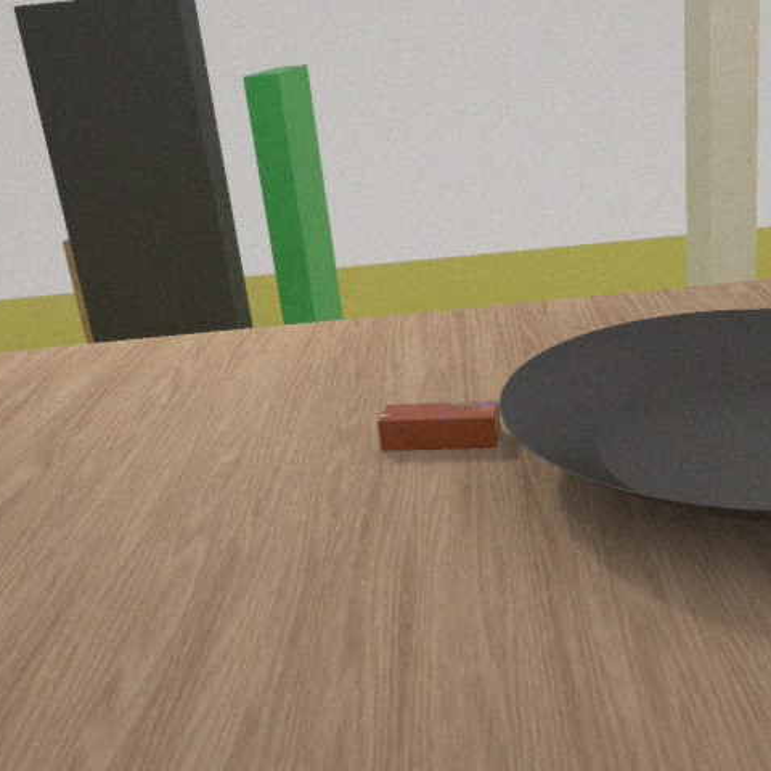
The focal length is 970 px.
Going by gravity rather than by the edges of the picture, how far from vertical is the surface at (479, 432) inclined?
0°
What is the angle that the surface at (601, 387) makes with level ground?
32°
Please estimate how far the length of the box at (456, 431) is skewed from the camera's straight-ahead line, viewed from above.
75°
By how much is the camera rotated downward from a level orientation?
20°
